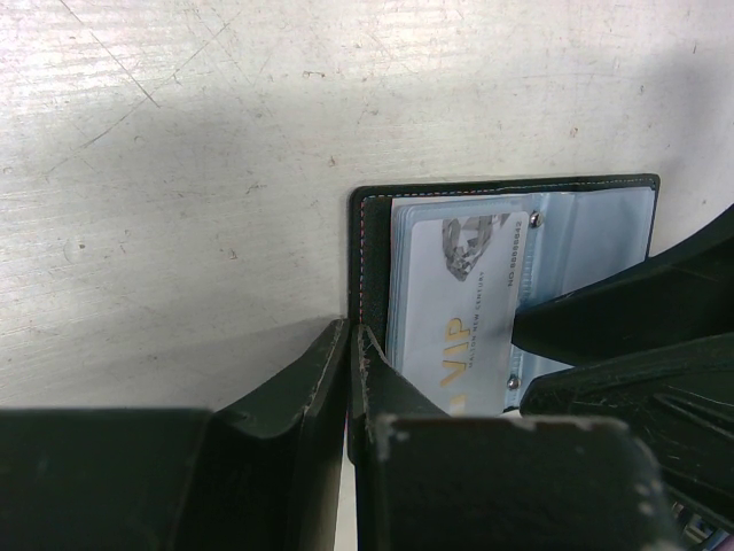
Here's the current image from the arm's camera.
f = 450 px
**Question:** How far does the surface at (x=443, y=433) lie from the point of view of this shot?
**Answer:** 33 mm

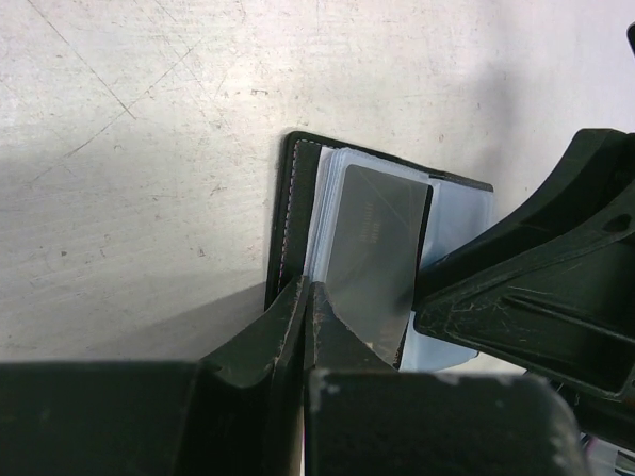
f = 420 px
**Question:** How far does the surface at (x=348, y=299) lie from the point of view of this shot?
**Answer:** 162 mm

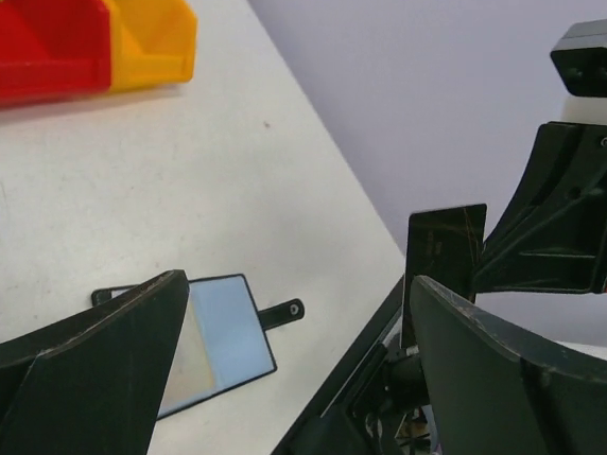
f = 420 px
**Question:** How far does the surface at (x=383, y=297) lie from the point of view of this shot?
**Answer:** 638 mm

